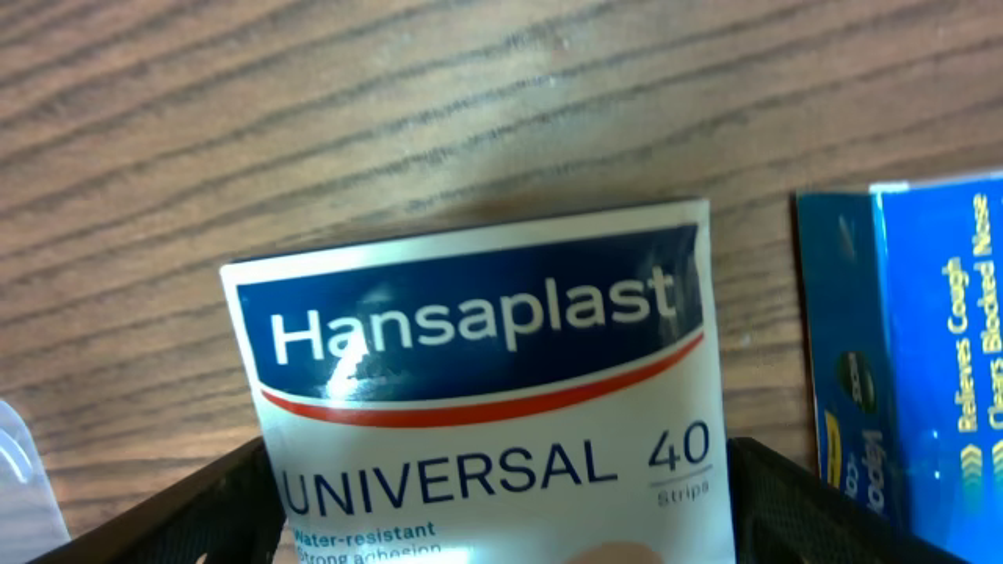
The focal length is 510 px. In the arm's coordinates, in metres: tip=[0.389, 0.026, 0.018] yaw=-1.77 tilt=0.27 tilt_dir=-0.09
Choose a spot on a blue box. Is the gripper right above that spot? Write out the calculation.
Blue box: at (900, 243)
Spot straight below the gripper: (495, 466)
Error right in the picture ≈ 0.066 m
Error up in the picture ≈ 0.043 m
Picture right, in the arm's axes = (cos(yaw), sin(yaw)) = (cos(-1.77), sin(-1.77)) = (-0.198, -0.980)
Picture up, in the arm's axes = (-sin(yaw), cos(yaw)) = (0.980, -0.198)
Move = error right * picture right + error up * picture up = 0.066 * (-0.198, -0.980) + 0.043 * (0.980, -0.198) = (0.029, -0.073) m
Target = tip + move = (0.389, 0.026) + (0.029, -0.073) = (0.418, -0.047) m
Distance to move = sqrt(0.029^2 + (-0.073)^2) = 0.079 m
Lined up (within 0.02 m)? 0.079 >= 0.02, so no
